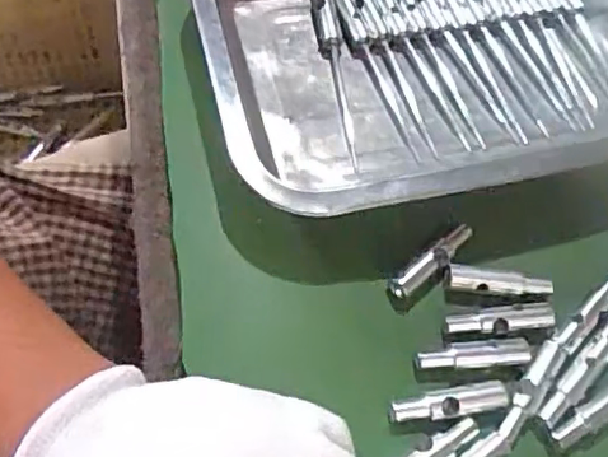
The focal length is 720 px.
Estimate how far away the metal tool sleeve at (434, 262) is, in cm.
34.0
